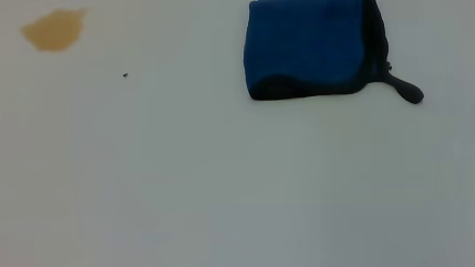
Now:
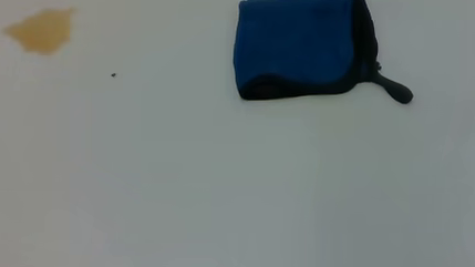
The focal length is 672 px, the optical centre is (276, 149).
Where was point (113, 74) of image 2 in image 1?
[125, 74]
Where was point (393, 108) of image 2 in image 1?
[403, 107]
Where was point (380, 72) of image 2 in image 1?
[390, 72]
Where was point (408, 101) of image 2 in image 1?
[418, 101]
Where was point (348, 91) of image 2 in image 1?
[358, 91]
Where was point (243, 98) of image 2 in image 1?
[252, 98]
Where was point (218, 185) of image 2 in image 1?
[228, 185]
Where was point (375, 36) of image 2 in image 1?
[386, 35]
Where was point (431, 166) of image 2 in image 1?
[441, 167]
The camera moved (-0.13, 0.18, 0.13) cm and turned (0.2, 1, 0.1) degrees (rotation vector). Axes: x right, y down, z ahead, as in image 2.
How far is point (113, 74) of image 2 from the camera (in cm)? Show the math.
Match in image 1: (125, 74)
Lens distortion: small
With the camera's turn undone = (125, 74) rotated by (-0.2, -1, -0.1) degrees = (113, 76)
Parallax in y = 76 - 74 = 2 px, too small to triangulate
Estimated depth ≈ 59.9 cm
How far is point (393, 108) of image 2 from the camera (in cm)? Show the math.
Match in image 1: (403, 107)
Lens distortion: small
With the camera's turn undone = (403, 107) rotated by (-0.2, -1, -0.1) degrees = (391, 109)
Parallax in x = 391 - 393 = -2 px, too small to triangulate
Estimated depth ≈ 57.0 cm
